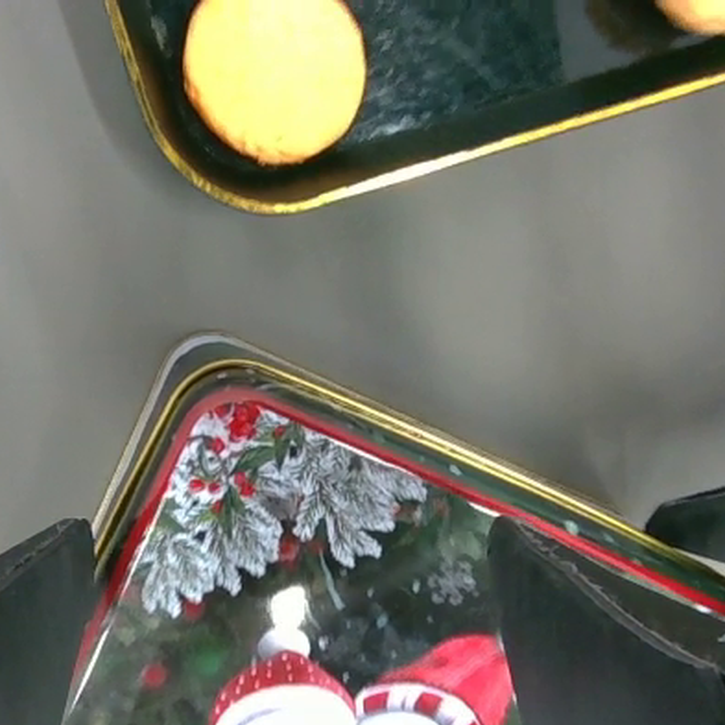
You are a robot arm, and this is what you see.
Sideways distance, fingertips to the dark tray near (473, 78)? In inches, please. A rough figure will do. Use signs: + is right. 2
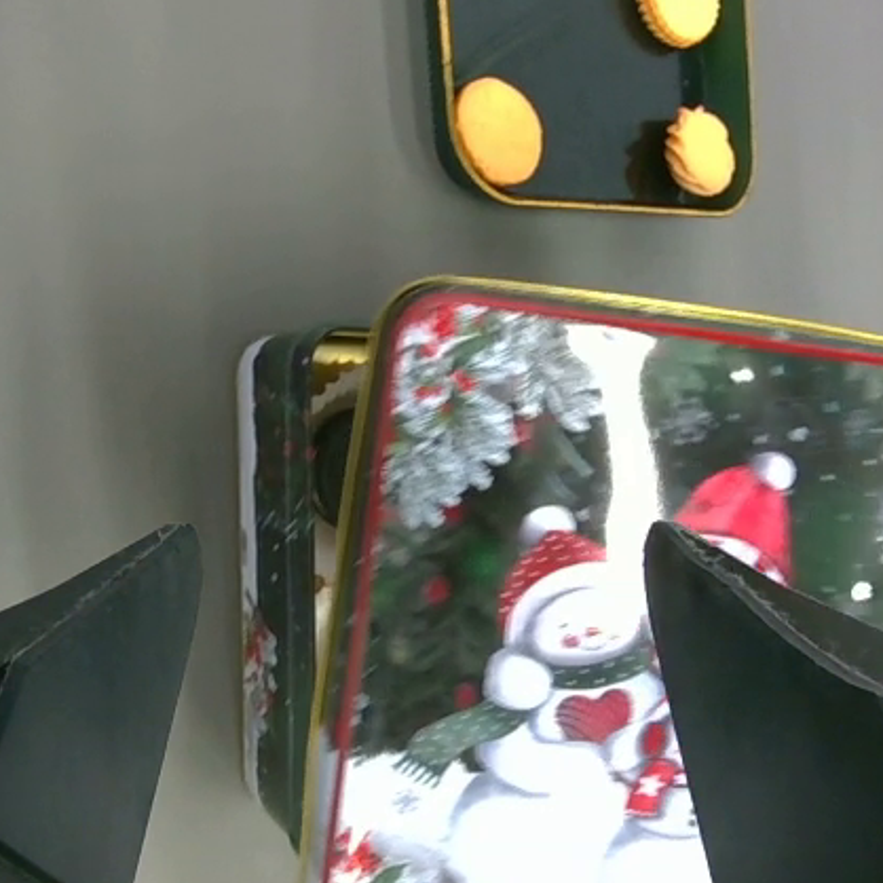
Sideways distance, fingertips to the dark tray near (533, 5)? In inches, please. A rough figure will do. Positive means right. 2
